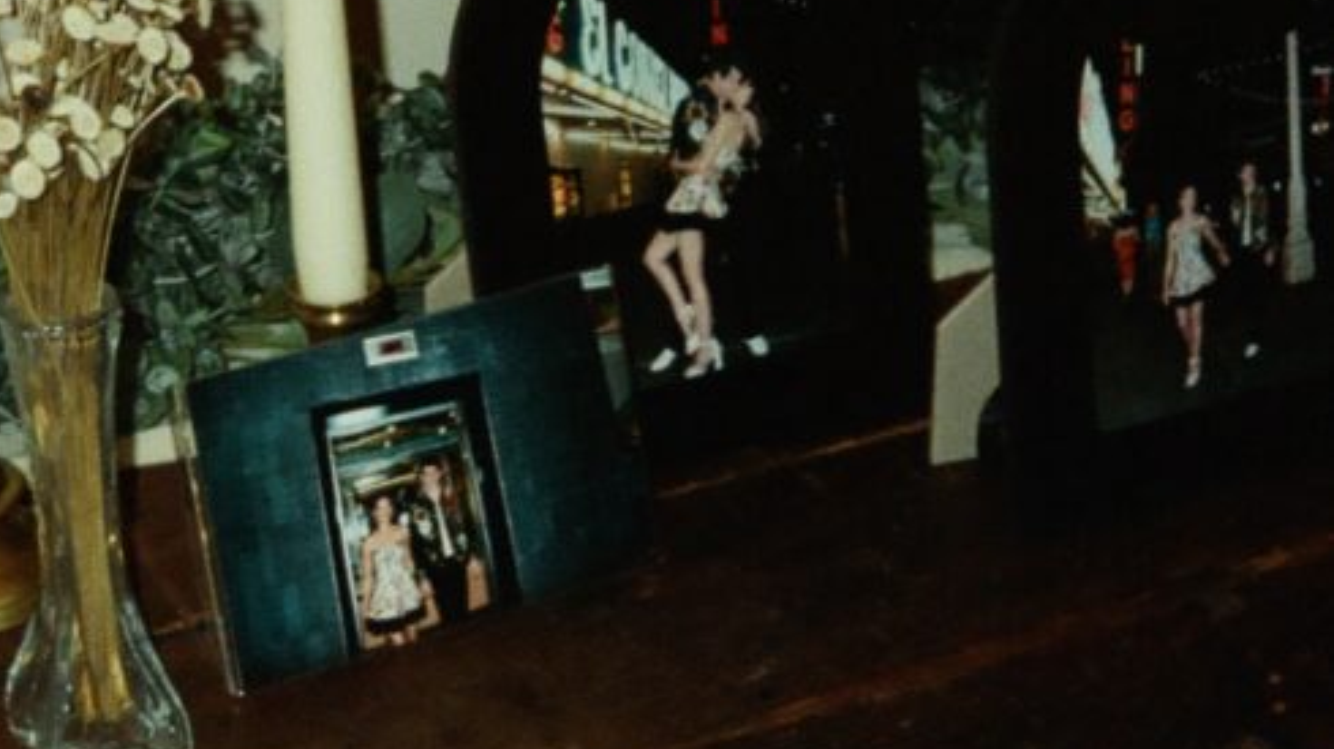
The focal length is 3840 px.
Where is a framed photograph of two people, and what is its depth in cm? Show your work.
Location: (415, 477)
Opposite edges: (208, 562), (616, 388)
Size in the image = sqrt((616 - 208)**2 + (562 - 388)**2) = 444 px
Real size ~ 14.8 cm
Distance from the camera = focal length * real size / size in the image = 3840 * 14.8 / 444 = 128.0 cm
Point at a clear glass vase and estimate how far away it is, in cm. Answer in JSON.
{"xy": [83, 570], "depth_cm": 123.4}
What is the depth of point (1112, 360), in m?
1.33
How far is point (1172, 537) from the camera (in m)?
1.33
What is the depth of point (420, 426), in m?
1.28
